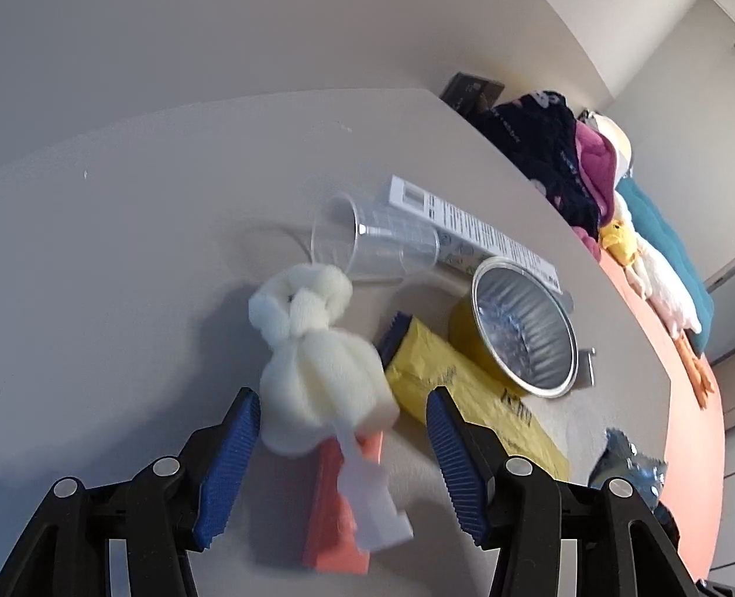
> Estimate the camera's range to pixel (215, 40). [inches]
6.9 inches
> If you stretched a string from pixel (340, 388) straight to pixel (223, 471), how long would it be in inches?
1.9 inches
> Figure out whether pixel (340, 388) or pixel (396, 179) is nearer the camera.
Pixel (340, 388)
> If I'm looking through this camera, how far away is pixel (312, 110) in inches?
10.3 inches
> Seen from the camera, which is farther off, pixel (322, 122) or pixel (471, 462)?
Pixel (322, 122)
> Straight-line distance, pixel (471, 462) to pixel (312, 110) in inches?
10.8 inches
